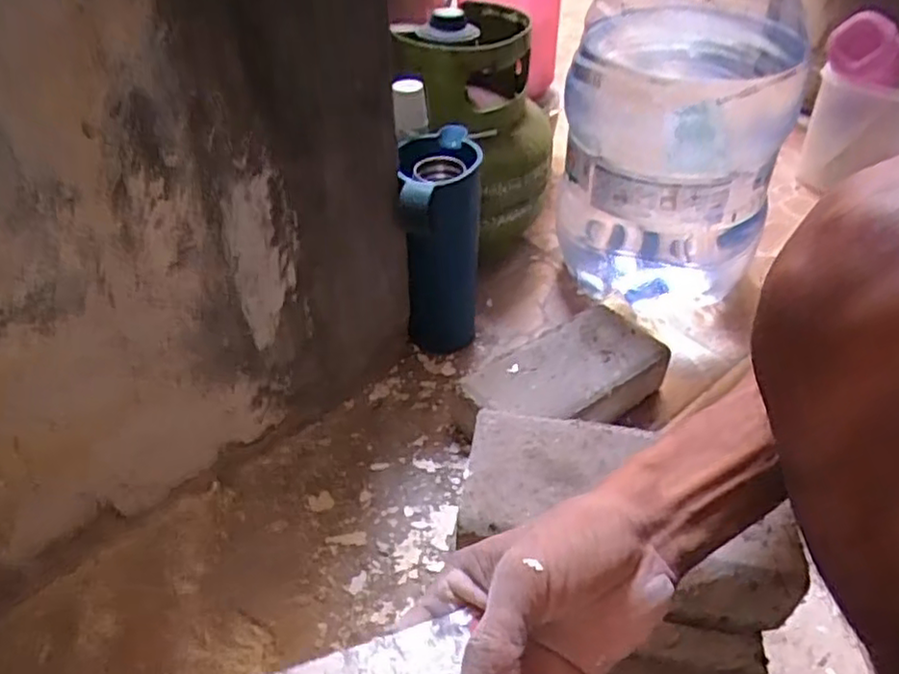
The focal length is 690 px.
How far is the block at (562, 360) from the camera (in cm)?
71.1
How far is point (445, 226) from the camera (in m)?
0.73
